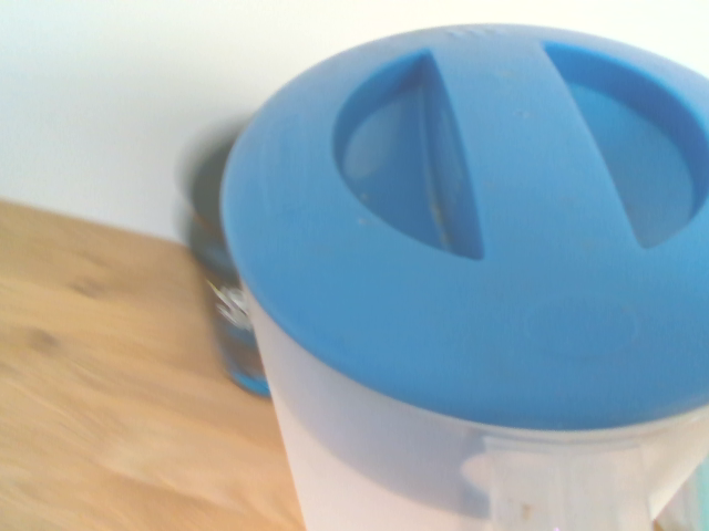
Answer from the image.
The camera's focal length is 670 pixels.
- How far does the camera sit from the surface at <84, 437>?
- 24 inches, roughly.
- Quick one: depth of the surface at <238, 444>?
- That's 23 inches.
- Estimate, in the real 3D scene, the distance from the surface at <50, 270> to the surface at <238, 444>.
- Best guess: 12 inches.
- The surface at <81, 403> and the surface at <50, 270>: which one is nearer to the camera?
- Should be the surface at <81, 403>.
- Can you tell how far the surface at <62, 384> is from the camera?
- Around 25 inches.
